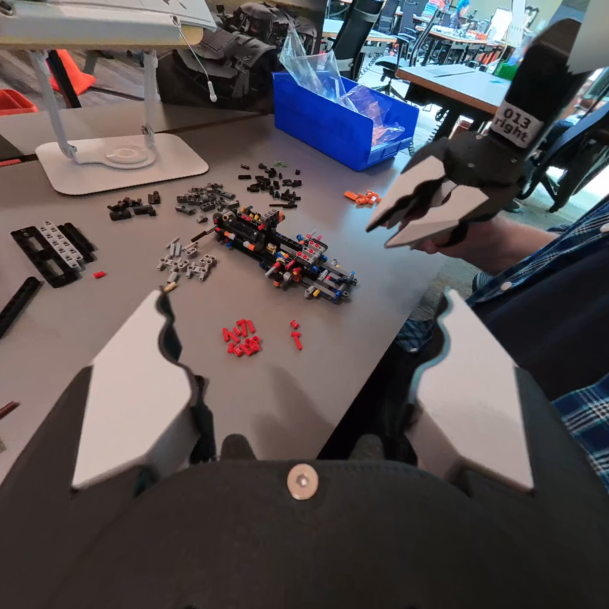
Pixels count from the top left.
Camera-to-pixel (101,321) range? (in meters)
Roughly 0.255m
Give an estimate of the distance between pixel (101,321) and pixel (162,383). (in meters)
Roughly 0.243m
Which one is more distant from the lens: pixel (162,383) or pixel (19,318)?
Pixel (19,318)
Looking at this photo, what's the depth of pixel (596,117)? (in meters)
Roughly 1.440m
